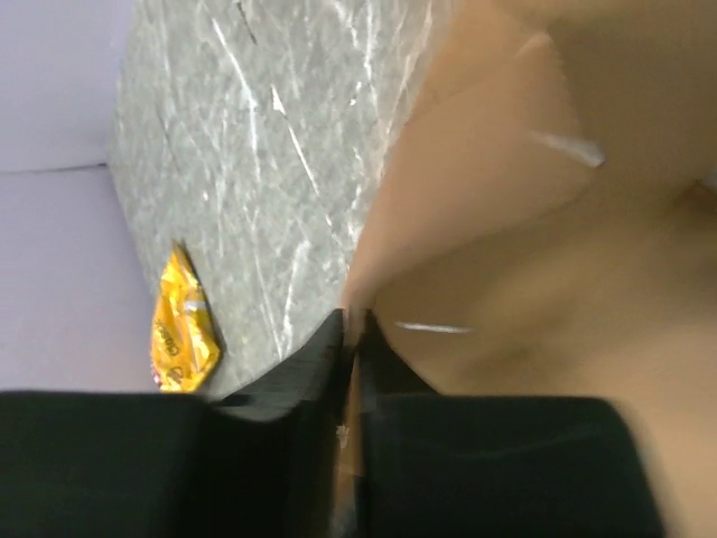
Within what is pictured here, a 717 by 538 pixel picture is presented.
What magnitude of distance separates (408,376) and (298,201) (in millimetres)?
275

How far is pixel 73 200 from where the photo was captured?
29.34 inches

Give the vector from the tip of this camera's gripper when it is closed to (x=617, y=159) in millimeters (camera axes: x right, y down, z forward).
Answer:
(92, -55, 1)

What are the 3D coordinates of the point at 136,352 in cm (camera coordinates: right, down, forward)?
(-37.2, 13.8, 70.5)

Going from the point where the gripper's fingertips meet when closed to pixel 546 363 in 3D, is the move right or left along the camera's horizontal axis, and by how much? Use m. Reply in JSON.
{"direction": "right", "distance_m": 0.091}

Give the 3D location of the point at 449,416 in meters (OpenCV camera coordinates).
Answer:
(0.006, 0.011, 0.033)

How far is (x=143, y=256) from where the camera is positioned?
2.305 feet

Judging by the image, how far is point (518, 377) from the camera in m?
0.21

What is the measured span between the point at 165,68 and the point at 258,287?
0.921 ft

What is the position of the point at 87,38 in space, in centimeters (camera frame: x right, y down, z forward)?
(-36.0, -29.4, 56.2)

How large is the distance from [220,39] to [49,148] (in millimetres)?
502

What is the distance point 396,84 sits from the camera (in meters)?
0.25

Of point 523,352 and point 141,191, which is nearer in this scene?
point 523,352

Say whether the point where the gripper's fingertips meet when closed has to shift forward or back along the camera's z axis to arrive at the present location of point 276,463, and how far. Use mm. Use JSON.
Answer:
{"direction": "back", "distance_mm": 93}

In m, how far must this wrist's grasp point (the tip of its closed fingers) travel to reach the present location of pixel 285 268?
0.24

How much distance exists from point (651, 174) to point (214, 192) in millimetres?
403

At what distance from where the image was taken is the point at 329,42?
286mm

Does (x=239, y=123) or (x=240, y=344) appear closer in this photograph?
(x=239, y=123)

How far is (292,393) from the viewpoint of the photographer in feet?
0.26

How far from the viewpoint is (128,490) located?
3.0 cm

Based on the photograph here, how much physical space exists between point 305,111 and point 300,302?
153 mm

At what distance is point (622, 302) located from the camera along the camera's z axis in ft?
0.59

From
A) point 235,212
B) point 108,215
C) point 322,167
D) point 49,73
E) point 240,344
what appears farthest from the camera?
point 108,215

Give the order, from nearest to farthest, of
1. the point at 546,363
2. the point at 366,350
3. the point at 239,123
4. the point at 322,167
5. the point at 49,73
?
the point at 366,350
the point at 546,363
the point at 322,167
the point at 239,123
the point at 49,73

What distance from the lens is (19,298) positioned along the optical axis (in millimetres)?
650

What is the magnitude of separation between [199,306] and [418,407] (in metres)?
0.53

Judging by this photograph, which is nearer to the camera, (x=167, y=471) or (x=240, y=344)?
(x=167, y=471)
